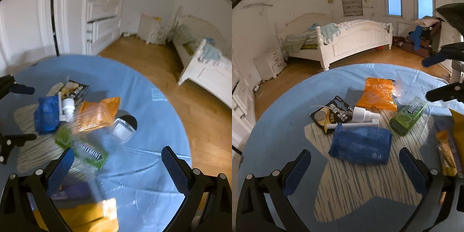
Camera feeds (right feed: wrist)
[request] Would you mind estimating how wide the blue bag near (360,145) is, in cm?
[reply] 4.2
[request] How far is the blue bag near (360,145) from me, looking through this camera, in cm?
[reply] 11.6
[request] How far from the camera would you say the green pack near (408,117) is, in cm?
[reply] 14.0
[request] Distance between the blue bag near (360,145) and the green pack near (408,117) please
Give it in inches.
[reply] 3.1
